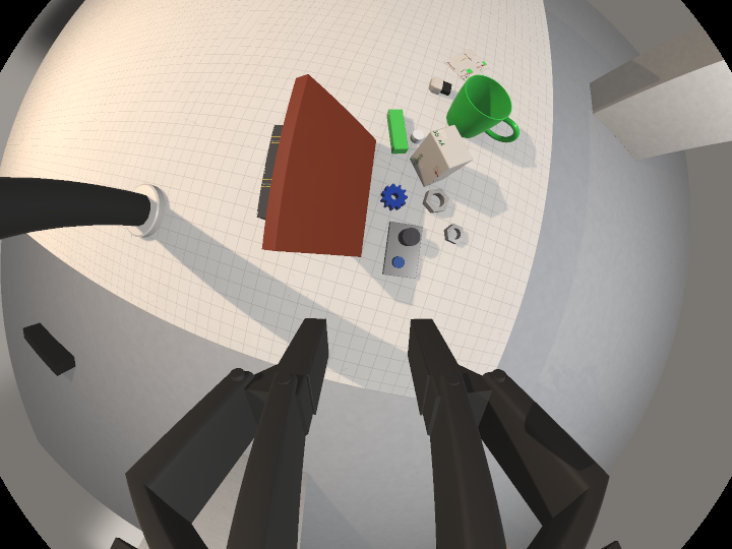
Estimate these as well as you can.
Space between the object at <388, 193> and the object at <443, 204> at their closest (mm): 27
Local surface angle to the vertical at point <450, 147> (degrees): 90
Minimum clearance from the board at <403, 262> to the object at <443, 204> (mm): 25
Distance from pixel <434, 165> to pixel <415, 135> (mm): 81
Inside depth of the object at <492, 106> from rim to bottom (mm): 87
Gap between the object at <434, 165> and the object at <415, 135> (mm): 18
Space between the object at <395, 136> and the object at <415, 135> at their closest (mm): 11
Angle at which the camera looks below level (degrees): 82
